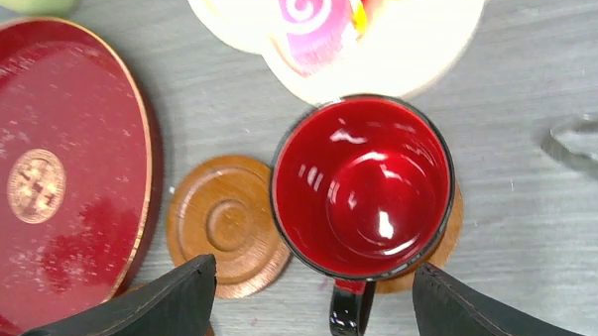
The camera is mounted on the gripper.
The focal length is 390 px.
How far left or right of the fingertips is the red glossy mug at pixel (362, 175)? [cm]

3.1 cm right

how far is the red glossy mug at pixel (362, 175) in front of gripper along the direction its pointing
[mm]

106 mm

